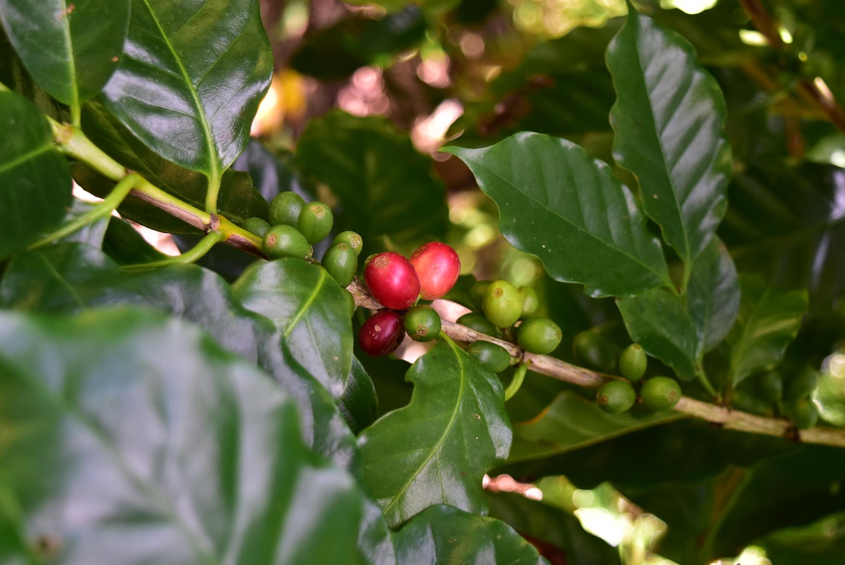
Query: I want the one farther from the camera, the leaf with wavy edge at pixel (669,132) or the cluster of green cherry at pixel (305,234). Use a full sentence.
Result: Between the leaf with wavy edge at pixel (669,132) and the cluster of green cherry at pixel (305,234), the object deeper in the scene is the leaf with wavy edge.
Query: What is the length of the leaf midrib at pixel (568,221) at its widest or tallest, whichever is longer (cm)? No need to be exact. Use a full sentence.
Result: The estimate for the length of the leaf midrib at pixel (568,221) is 7 cm.
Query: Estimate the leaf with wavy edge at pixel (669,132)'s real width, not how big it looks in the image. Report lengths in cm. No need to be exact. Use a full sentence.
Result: For the leaf with wavy edge at pixel (669,132), the width is 3 cm.
